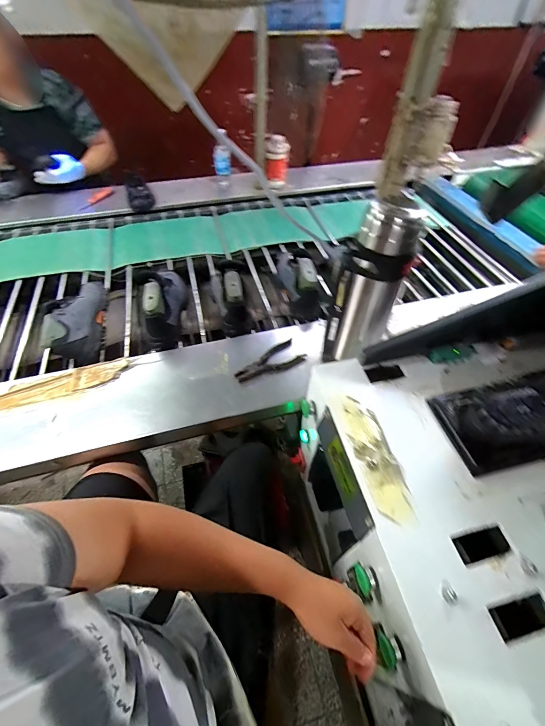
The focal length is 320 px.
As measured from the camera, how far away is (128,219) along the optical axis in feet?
4.525

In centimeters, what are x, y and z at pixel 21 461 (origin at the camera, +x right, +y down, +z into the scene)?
(-52.9, 20.9, 68.3)

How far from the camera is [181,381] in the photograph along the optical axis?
0.798m

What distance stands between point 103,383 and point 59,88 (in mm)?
1416

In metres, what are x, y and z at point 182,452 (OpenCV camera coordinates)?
(-0.410, 0.412, 1.484)

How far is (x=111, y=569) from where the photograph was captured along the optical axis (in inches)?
13.34

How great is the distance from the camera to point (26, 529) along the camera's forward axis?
268mm

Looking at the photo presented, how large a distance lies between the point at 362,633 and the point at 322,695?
3.077ft

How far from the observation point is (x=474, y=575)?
42.6 cm

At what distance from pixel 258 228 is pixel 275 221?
8.9cm

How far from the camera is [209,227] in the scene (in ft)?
5.062

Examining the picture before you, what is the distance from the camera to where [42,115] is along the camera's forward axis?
143.6cm

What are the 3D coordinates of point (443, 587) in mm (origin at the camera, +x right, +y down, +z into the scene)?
(220, 288, 416)

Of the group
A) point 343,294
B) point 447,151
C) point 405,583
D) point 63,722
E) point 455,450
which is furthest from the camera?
point 447,151

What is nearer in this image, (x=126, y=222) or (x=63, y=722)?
(x=63, y=722)

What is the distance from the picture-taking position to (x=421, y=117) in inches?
20.59

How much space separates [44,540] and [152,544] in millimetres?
131

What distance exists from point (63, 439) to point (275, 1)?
2.631 m

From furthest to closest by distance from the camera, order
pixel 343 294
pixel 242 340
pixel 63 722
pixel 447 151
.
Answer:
pixel 447 151
pixel 242 340
pixel 343 294
pixel 63 722

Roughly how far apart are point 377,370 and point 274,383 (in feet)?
0.870

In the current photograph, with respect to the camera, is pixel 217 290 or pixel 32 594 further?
pixel 217 290

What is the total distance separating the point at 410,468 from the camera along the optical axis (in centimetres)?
51.7

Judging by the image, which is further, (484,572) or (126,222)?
(126,222)
